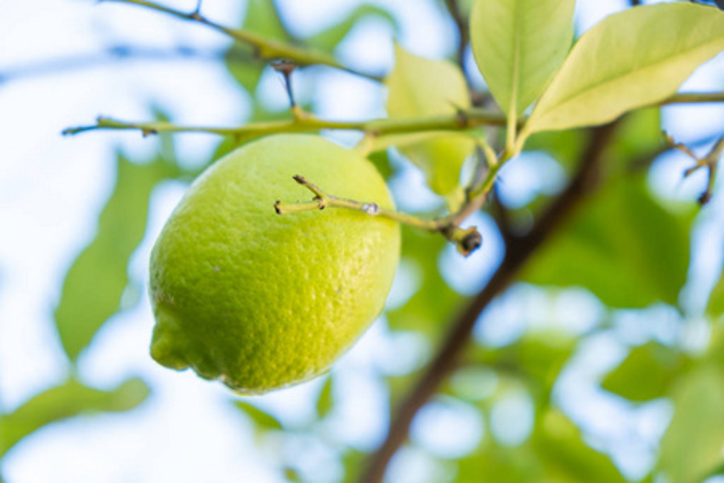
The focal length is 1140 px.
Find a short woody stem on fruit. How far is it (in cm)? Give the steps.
Location: (375, 210)
Endpoints: (274, 203), (481, 239)
Apparent span = √((481 − 274)² + (239 − 203)²) = 210 px
True span ≈ 5.6 cm
Distance from the camera = focal length × true span ÷ apparent span = 1140 × 5.6 ÷ 210 = 30.4 cm
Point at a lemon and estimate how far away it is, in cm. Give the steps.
Location: (272, 266)
Endpoints: (179, 369), (362, 160)
Apparent span = √((362 − 179)² + (369 − 160)²) = 278 px
True span ≈ 7.2 cm
Distance from the camera = focal length × true span ÷ apparent span = 1140 × 7.2 ÷ 278 = 29.5 cm
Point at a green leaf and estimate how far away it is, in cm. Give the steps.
Location: (106, 255)
Endpoints: (66, 353), (160, 158)
Apparent span = √((160 − 66)² + (353 − 158)²) = 216 px
True span ≈ 9.2 cm
Distance from the camera = focal length × true span ÷ apparent span = 1140 × 9.2 ÷ 216 = 48.6 cm
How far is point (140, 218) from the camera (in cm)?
51.0
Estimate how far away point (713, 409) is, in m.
0.380
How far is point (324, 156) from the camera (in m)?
0.306
